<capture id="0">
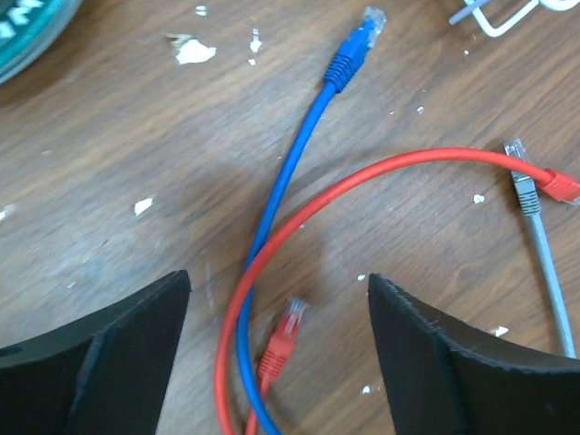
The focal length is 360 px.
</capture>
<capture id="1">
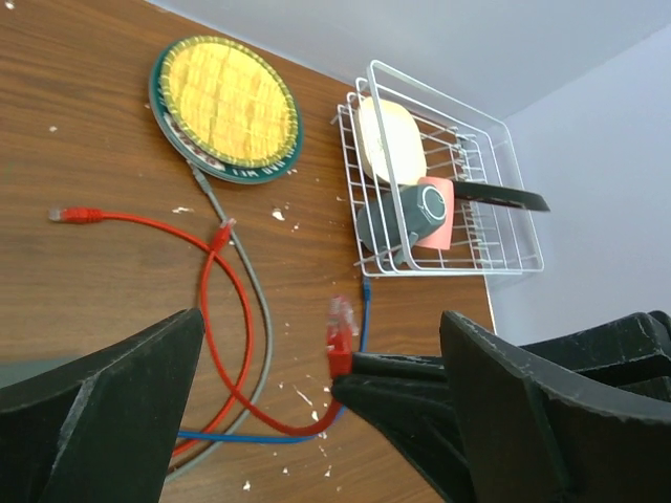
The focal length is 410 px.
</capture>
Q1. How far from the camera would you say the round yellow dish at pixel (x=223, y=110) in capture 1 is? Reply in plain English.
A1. The depth of the round yellow dish at pixel (x=223, y=110) in capture 1 is 51.0cm.

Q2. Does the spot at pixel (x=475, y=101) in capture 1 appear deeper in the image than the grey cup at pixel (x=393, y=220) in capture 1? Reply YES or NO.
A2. YES.

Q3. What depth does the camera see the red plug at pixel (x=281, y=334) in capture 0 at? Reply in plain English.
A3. The range from the camera to the red plug at pixel (x=281, y=334) in capture 0 is 18.7cm.

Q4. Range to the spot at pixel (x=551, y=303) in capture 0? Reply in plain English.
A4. Looking through the camera, the spot at pixel (x=551, y=303) in capture 0 is about 21.7cm away.

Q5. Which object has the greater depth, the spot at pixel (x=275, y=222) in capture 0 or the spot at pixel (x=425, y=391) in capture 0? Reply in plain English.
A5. For the spot at pixel (x=275, y=222) in capture 0 versus the spot at pixel (x=425, y=391) in capture 0, the deeper object is the spot at pixel (x=275, y=222) in capture 0.

